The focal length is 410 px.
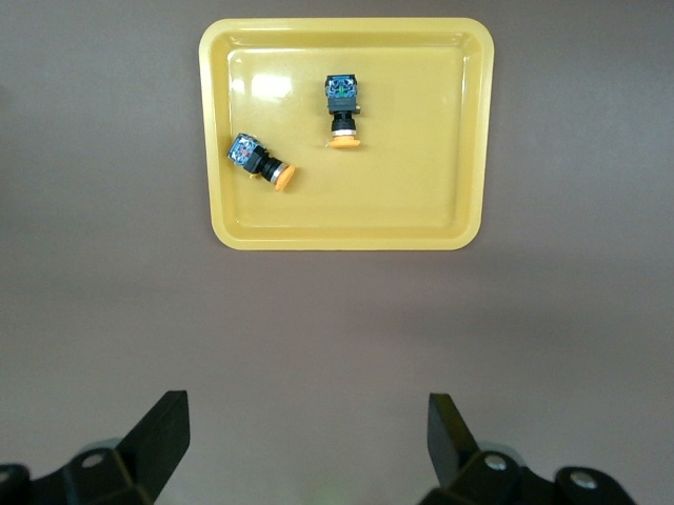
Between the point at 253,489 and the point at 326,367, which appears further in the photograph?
the point at 253,489

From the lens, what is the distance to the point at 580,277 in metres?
0.543

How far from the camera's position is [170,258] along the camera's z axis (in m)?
0.546

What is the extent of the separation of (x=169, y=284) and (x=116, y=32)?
1.039ft

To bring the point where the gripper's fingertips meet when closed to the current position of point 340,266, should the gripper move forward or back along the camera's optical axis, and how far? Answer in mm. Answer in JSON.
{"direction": "forward", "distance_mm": 381}

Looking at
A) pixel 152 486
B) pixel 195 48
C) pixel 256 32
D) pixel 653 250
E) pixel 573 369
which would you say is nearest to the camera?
pixel 152 486

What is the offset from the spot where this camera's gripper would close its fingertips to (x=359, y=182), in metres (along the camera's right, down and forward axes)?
(0.036, -0.151, 0.355)

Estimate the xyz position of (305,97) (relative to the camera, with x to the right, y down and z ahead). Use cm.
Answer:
(-4.1, -19.1, 49.5)

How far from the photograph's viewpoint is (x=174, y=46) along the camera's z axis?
0.483 metres

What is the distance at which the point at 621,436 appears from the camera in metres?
0.599

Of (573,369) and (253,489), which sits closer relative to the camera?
(573,369)

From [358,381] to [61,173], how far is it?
0.485 m

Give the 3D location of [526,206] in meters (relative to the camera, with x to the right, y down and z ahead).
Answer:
(0.239, -0.061, 0.522)

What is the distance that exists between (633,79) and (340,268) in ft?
1.389

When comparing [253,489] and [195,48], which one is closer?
[195,48]

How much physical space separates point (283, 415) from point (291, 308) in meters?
0.168

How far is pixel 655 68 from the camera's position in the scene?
0.481 m

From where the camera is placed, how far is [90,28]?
479 mm

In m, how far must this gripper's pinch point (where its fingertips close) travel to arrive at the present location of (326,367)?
0.428

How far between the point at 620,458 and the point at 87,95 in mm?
896

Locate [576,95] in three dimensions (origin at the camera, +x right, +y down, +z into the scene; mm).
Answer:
(287, -193, 489)

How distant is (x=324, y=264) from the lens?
0.544 metres

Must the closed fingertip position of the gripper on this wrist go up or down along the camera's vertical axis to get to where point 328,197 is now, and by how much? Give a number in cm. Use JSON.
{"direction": "up", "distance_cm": 13.3}

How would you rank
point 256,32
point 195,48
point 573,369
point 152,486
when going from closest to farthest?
point 152,486, point 256,32, point 195,48, point 573,369

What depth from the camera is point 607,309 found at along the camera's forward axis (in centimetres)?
55.3

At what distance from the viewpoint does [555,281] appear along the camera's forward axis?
0.544 metres

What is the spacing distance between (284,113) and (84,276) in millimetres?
352
